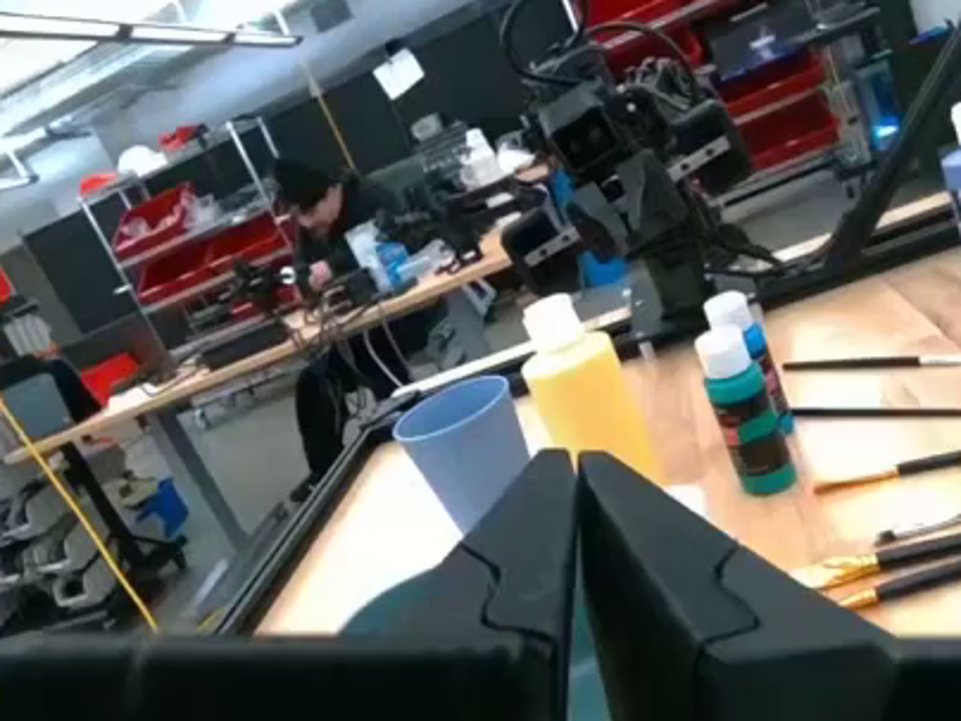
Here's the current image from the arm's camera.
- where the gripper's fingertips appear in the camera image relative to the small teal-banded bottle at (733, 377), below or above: below
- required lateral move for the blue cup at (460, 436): left
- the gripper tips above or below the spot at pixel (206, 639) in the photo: above
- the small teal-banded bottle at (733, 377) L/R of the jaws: right
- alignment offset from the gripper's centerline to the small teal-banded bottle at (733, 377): right: 4.6 in / down: 4.1 in
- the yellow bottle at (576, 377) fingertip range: 11.0 in
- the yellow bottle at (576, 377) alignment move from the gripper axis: right: 1.0 in / down: 3.4 in
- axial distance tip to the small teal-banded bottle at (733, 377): 12.2 in
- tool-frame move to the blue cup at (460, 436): left: 1.5 in / down: 5.9 in / forward: 12.8 in
